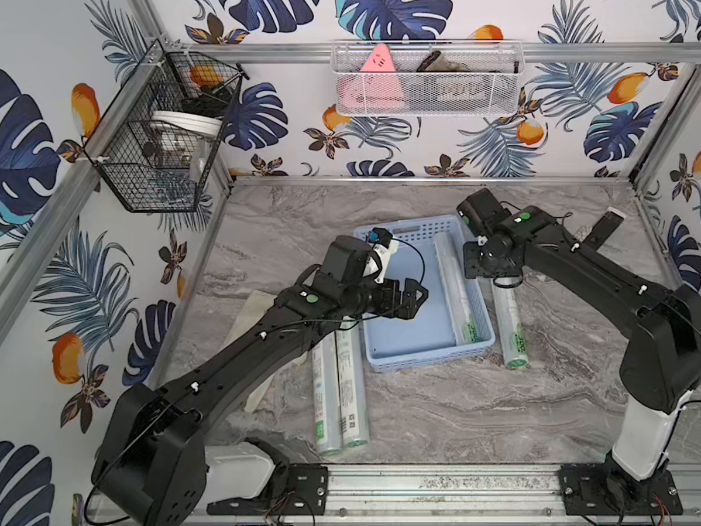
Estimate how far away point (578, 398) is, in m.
0.868
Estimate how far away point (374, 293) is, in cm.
71.6
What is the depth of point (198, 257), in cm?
113.0
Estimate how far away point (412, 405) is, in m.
0.853
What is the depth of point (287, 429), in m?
0.831
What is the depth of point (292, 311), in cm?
57.5
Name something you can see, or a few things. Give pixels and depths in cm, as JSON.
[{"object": "white container in wire basket", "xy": [195, 142], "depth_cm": 81.8}]
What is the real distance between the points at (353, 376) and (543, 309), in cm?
44.8
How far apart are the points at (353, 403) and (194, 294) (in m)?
0.488
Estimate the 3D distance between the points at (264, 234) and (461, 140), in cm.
57.8
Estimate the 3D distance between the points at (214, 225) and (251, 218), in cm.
12.5
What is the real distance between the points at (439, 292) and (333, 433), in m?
0.367
